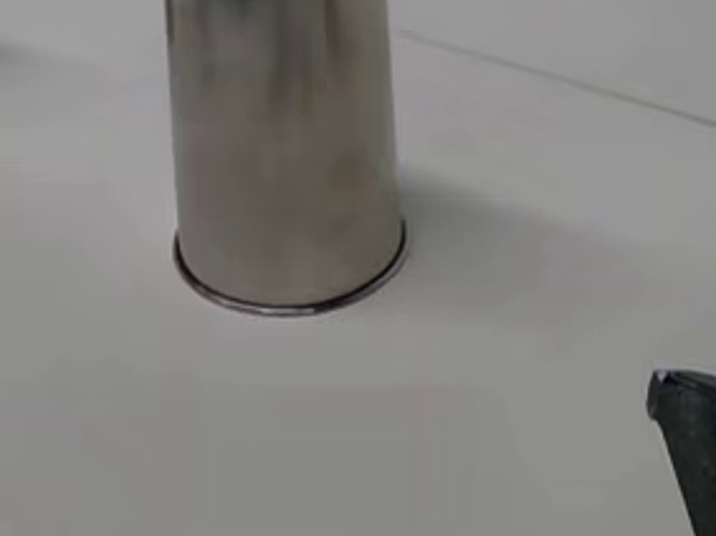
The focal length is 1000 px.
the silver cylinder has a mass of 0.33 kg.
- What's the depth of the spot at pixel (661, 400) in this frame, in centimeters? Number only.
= 10.9
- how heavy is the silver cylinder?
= its mass is 0.33 kg.
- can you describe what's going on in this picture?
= a shiny silver cylinder, maybe a cup or container, stands on a plain pale surface with its top out of frame. it casts a soft shadow to the right, and a thin line runs across the surface in the upper right. a dark fingertip-like piece, probably part of the gripper, pokes in at the lower right.
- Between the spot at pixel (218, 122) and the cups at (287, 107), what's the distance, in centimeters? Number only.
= 1.6
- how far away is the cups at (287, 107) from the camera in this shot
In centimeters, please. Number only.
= 20.6
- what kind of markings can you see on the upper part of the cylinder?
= it has dark, blurry vertical streaks that look like reflections.
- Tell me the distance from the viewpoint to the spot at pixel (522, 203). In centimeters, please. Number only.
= 26.3
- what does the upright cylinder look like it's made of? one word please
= metal
